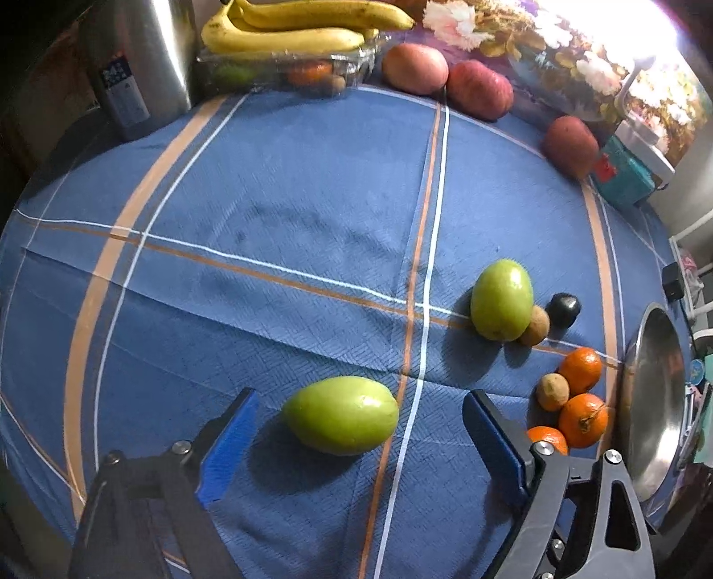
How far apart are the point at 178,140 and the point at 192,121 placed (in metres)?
0.031

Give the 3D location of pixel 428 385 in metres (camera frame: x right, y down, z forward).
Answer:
(0.038, 0.041, 0.147)

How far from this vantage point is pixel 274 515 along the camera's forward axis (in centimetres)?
11.5

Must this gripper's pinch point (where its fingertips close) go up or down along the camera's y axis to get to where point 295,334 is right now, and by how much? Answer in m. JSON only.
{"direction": "up", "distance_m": 0.024}

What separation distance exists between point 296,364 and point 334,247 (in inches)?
2.86

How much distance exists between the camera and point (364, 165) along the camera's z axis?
0.182m

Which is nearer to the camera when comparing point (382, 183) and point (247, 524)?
point (247, 524)

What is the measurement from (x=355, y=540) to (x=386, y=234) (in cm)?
18.8

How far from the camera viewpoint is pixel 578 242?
20.1 cm

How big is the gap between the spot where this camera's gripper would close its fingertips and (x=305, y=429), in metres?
0.036

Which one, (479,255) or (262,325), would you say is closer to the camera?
(262,325)

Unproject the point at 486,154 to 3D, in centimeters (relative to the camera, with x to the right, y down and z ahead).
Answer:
(12.0, -15.1, 20.9)

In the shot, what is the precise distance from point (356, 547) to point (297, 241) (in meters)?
0.187

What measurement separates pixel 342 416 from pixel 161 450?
117 mm

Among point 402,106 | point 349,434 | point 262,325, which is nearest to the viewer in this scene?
point 349,434

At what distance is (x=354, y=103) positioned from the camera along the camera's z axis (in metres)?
0.204

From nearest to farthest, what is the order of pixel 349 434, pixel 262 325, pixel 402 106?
pixel 349 434 → pixel 262 325 → pixel 402 106

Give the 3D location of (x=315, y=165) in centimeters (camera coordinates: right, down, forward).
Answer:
(-3.3, -10.8, 17.7)

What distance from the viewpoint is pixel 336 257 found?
0.160 metres

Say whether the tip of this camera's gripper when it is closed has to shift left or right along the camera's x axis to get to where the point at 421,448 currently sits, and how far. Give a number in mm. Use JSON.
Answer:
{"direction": "right", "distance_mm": 34}

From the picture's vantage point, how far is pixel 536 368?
0.160 meters

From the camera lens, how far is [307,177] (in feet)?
0.567

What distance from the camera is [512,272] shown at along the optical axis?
0.138 meters

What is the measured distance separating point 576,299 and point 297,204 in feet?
0.695

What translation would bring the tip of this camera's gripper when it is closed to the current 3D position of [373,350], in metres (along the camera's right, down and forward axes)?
(0.007, -0.014, 0.018)

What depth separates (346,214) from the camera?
16.8 cm

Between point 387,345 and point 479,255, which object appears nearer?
point 387,345
